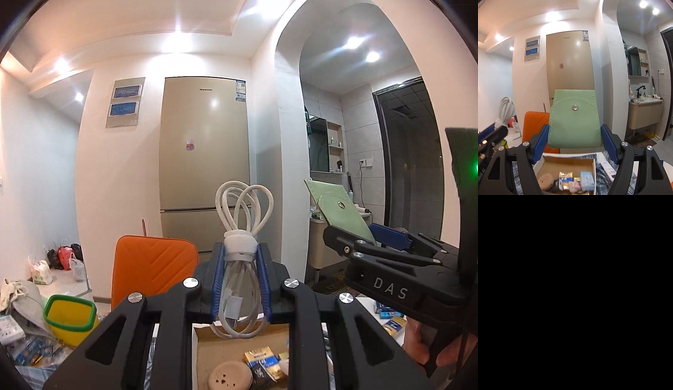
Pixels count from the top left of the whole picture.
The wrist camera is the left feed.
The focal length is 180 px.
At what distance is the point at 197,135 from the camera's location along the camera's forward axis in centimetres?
96.9

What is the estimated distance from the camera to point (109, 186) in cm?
127.2

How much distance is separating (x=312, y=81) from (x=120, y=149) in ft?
7.041

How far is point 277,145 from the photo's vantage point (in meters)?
1.256

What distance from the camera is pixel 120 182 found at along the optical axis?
1.303m

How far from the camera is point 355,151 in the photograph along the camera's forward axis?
1.808 meters

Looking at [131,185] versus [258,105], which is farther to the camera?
[258,105]

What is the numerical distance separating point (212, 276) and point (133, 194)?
1520mm

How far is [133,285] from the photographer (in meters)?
0.536

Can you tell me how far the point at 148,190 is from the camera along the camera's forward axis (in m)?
1.376

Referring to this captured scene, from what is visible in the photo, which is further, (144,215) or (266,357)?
(144,215)

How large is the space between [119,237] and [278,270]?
1630mm

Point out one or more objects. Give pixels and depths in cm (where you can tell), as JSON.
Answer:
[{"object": "tall fridge", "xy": [205, 150], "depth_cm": 98.5}, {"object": "pouch", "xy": [343, 210], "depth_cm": 16.9}, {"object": "coiled white cable", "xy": [243, 216]}, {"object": "cardboard box", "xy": [209, 345], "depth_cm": 29.9}]

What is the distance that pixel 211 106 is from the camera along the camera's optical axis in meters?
0.980

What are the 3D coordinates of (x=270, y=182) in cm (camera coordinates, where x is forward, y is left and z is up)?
(138.9, -24.4, 13.8)

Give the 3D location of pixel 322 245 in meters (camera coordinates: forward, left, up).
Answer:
(1.339, -0.680, -0.362)

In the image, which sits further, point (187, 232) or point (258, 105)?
point (258, 105)

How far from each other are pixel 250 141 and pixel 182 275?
1360 mm
